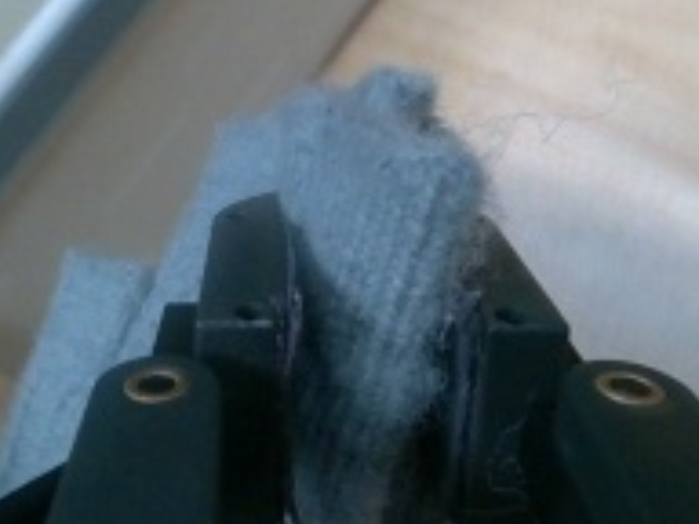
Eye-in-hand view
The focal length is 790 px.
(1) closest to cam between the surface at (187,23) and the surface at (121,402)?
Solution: the surface at (121,402)
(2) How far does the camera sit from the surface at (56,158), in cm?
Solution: around 19.4 cm
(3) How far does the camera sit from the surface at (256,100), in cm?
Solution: around 24.4 cm
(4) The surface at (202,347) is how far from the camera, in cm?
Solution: around 7.6 cm
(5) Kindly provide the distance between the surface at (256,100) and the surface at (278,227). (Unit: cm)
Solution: around 15.2 cm
